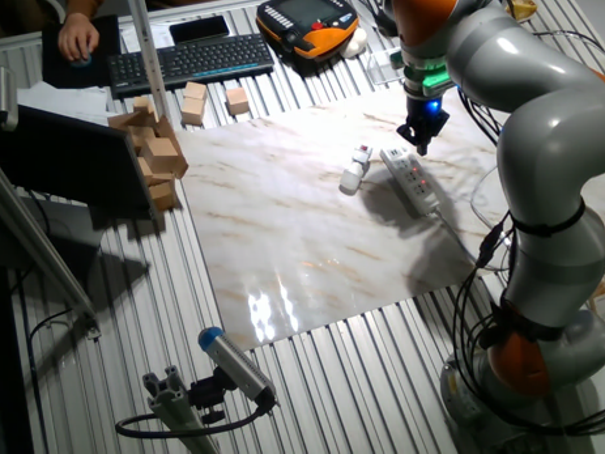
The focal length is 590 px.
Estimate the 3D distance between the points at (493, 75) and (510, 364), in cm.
45.6
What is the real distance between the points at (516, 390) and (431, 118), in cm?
58.2
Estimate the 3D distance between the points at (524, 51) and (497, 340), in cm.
45.7
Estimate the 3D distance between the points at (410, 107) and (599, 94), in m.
0.47
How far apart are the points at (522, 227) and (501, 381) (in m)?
0.27
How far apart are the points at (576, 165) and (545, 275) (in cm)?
18.9
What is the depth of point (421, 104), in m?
1.21
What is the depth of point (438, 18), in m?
1.05
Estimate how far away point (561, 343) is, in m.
0.93
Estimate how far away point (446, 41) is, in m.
1.10
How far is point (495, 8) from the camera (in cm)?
94.4
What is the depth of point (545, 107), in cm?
80.3
